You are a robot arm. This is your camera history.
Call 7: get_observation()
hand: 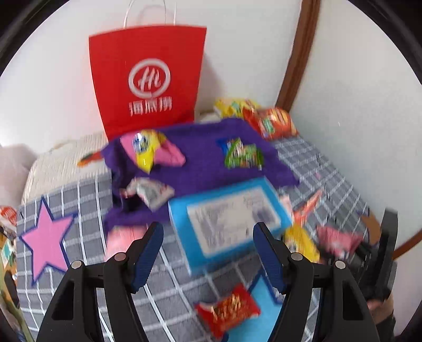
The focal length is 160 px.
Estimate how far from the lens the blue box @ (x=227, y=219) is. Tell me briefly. Maybe 7.6 in.
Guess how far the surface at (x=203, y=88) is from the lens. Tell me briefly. Somewhere near 17.8 in.
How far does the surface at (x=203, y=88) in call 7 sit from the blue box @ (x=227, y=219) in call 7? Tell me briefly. Roughly 17.0 in.
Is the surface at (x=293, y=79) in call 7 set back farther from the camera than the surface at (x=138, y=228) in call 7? yes
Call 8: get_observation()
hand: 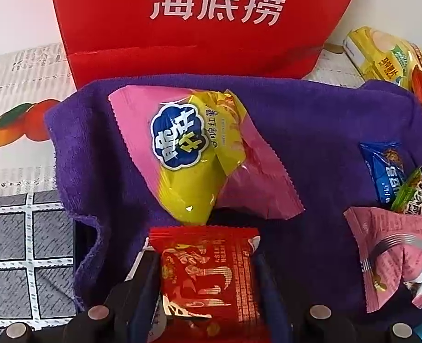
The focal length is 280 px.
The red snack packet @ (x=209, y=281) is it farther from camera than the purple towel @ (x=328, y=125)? no
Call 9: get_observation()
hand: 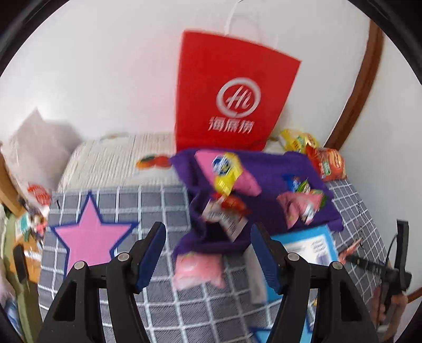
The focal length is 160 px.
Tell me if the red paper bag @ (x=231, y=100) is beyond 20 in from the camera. no
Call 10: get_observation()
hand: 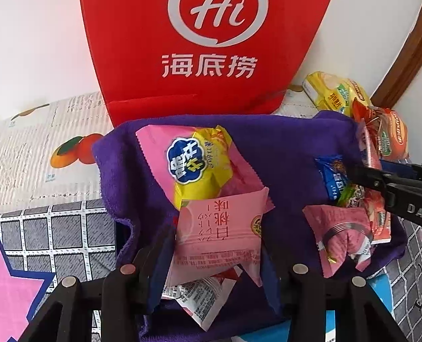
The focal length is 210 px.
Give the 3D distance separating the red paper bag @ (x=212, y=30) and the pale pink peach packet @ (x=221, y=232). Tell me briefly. Approximately 6.4 in.
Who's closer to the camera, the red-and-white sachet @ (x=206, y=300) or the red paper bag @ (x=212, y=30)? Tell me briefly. the red-and-white sachet
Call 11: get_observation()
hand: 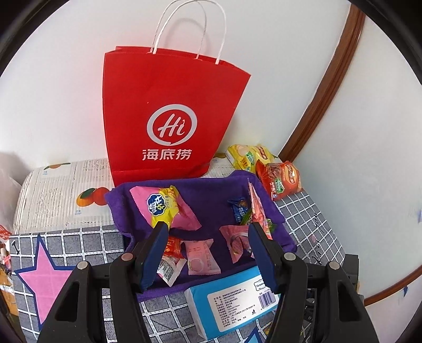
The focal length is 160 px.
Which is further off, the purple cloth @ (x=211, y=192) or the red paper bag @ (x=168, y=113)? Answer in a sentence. That would be the purple cloth.
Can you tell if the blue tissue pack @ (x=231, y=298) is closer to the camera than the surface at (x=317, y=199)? yes
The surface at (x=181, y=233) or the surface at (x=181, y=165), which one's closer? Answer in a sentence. The surface at (x=181, y=233) is closest.
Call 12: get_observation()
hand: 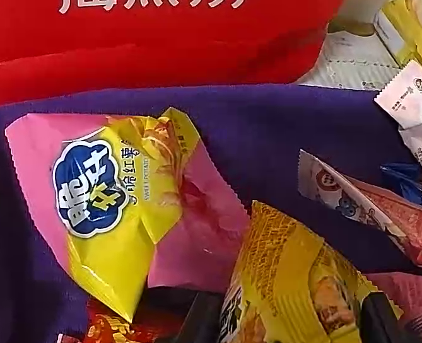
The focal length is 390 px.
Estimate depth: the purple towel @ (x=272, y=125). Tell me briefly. 8.7 in.
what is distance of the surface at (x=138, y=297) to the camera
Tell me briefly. Maybe 5.7 in.
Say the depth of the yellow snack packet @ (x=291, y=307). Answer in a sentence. I'd estimate 3.5 in.
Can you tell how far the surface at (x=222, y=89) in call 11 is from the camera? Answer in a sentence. Its depth is about 8.9 in.
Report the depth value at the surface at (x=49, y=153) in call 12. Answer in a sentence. It's roughly 6.0 in from the lens.
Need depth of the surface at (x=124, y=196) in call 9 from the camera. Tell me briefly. About 10.6 in.
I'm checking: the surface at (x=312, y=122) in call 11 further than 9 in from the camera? yes
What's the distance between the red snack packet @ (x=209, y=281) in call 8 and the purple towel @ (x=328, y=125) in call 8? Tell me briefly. About 7.7 in apart.
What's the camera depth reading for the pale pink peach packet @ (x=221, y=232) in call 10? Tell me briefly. About 4.2 in from the camera.
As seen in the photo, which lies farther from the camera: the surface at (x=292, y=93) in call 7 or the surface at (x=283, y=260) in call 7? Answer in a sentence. The surface at (x=292, y=93) in call 7 is deeper.
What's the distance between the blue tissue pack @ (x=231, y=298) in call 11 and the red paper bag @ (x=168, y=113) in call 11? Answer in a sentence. I'd say 11.4 in.
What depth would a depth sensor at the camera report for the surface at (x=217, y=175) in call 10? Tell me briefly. Roughly 6.3 in from the viewpoint.
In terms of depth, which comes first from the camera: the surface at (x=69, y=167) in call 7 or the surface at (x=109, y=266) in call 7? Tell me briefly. the surface at (x=109, y=266) in call 7
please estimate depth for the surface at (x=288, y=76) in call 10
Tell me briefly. Somewhere near 8.5 in.
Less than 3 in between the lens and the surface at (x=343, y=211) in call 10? no
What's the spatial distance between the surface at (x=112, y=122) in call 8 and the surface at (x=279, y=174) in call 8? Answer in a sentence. It comes to 4.7 in.
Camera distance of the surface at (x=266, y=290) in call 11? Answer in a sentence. It's 8.0 in away.
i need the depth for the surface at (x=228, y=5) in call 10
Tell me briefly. Close to 5.0 in.
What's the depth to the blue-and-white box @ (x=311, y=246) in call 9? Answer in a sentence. The blue-and-white box @ (x=311, y=246) in call 9 sits about 7.7 in away.
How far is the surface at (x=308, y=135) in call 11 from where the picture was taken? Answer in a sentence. It's about 23.3 in away.
